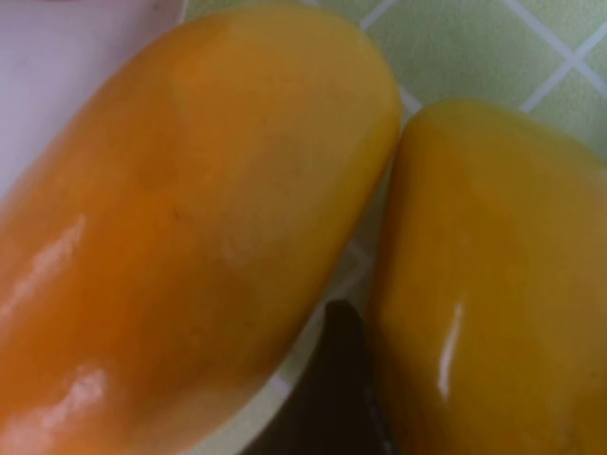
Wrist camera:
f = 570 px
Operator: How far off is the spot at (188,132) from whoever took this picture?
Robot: 3.5 inches
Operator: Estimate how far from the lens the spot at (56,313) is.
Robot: 3.3 inches
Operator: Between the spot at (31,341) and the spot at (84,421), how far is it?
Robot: 0.5 inches
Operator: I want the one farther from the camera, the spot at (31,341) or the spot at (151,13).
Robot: the spot at (151,13)
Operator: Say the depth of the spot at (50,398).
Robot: 3.2 inches
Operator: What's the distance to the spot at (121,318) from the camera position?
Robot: 3.3 inches
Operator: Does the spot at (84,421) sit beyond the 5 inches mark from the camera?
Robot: nope
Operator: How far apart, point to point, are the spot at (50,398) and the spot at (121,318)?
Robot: 0.6 inches
